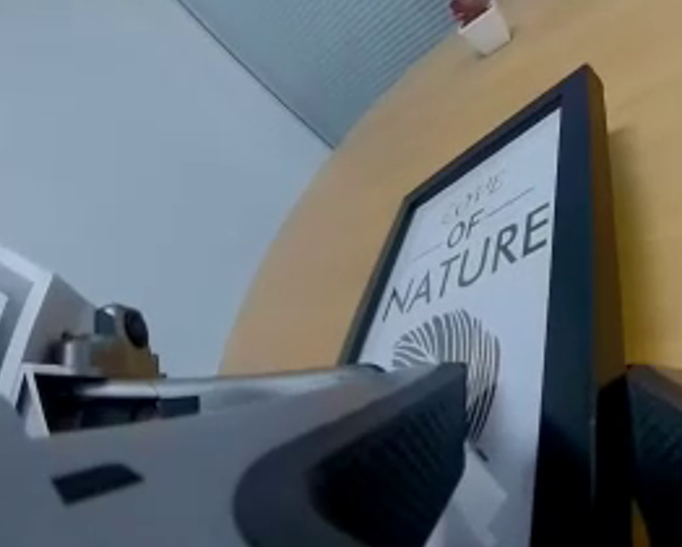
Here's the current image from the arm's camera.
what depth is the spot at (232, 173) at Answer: 172.0 centimetres.
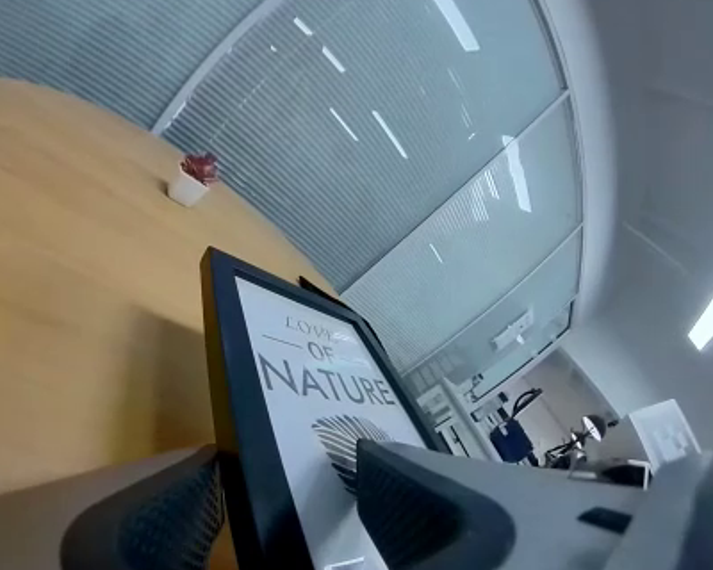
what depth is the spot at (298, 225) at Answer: 115.8 centimetres.
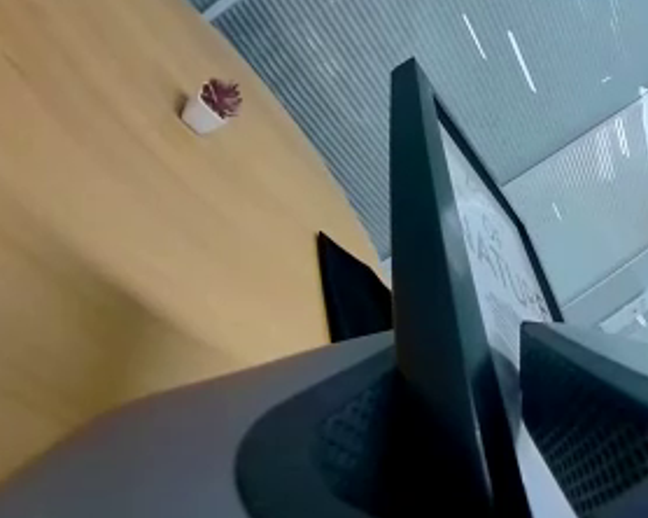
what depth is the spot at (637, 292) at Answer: 189.8 centimetres.
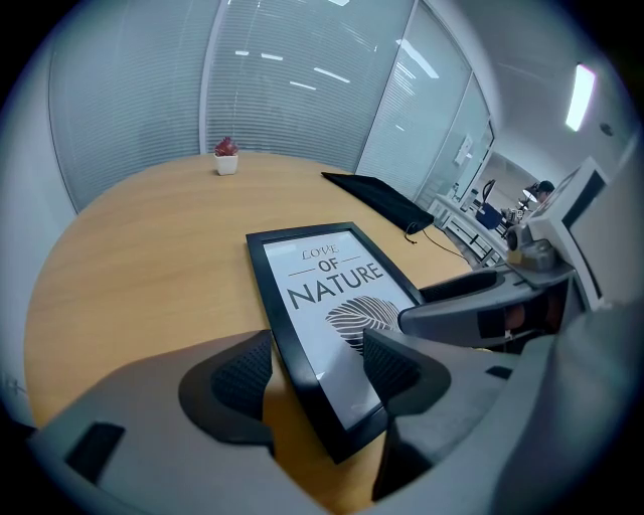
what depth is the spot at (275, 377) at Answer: 8.7 centimetres.
